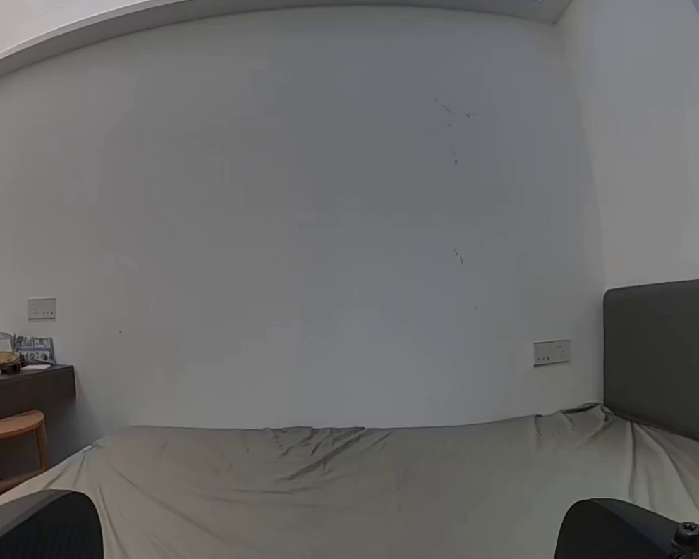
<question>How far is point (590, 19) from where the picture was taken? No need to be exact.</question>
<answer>135 centimetres</answer>
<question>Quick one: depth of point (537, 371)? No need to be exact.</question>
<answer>148 centimetres</answer>
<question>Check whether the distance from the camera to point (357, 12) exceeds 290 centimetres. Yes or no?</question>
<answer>no</answer>
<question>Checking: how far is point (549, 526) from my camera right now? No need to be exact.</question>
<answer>65 centimetres</answer>
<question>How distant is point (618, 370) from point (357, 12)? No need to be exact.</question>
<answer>190 centimetres</answer>
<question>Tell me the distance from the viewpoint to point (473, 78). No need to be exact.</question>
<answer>158 centimetres</answer>
